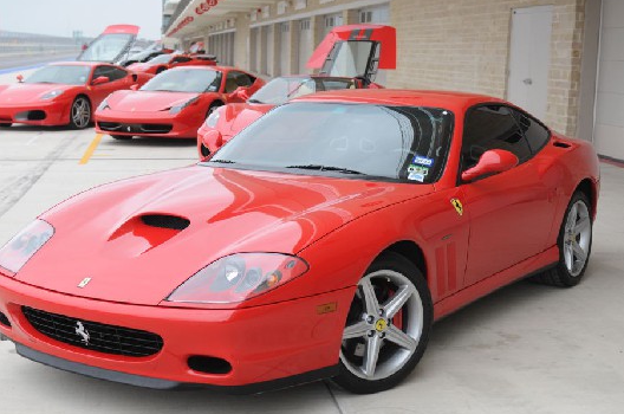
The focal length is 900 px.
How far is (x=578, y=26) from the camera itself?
473 inches

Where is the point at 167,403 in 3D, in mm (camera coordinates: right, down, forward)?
(-583, 792, 3622)

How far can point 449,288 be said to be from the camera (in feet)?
13.9

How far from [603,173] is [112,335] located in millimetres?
8462

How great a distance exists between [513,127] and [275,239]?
2188mm

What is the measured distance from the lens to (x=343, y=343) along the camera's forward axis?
144 inches

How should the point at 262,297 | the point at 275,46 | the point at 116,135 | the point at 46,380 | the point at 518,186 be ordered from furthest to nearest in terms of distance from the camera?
1. the point at 275,46
2. the point at 116,135
3. the point at 518,186
4. the point at 46,380
5. the point at 262,297

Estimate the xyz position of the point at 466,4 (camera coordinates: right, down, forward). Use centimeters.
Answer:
(269, -354, 1576)

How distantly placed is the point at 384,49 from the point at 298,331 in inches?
397

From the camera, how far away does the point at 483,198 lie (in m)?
4.46

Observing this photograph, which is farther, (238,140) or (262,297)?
(238,140)

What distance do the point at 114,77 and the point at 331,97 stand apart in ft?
44.7

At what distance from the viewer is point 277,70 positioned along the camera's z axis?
37171 millimetres

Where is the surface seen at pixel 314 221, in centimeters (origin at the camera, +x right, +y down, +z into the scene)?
(1, 6, 362)

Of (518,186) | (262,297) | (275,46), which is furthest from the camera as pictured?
(275,46)

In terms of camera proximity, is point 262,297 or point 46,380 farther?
point 46,380

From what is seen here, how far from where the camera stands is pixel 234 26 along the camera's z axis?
53998mm

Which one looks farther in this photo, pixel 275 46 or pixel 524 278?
pixel 275 46

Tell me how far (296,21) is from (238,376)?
1219 inches

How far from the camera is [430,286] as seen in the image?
4.07m

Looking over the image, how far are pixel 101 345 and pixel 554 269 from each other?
2.98 metres

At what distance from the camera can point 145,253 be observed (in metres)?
3.56

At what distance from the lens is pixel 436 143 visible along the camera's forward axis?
4.45 meters
